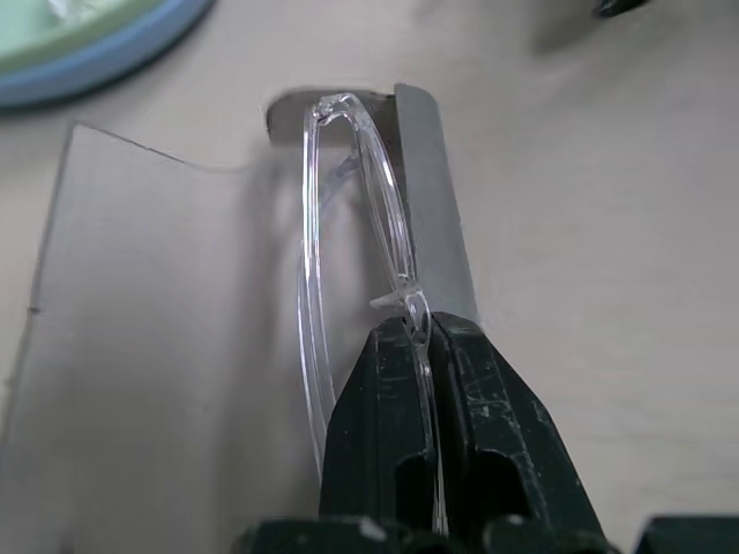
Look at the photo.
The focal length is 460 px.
shallower of the point at (282,212) and the point at (390,274):
the point at (390,274)
the point at (281,255) distance to camera:
143 millimeters
camera-to-point at (525,82) distance:
170 millimeters
distance from camera to the point at (331,202):
137 millimeters
the point at (417,369) range from camera:
74 millimeters
distance from camera to the point at (395,381):
71 millimeters
true distance the point at (331,202) to the point at (395,381):
78 millimeters
